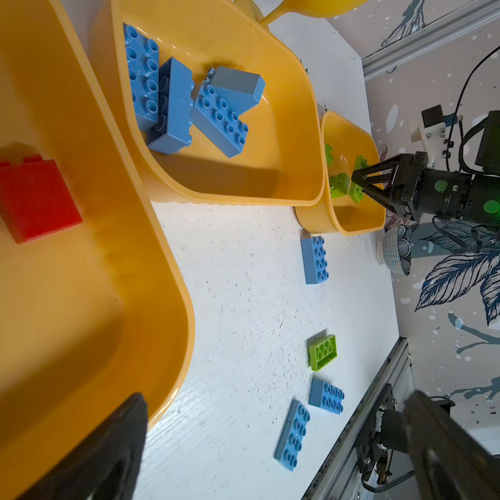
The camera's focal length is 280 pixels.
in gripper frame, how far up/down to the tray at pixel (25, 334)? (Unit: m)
0.029 down
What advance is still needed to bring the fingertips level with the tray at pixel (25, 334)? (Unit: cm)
6.4
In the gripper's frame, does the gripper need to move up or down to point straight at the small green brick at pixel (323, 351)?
down
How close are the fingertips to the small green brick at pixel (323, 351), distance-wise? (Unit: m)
0.337
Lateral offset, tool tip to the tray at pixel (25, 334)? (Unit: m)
0.143 to the left
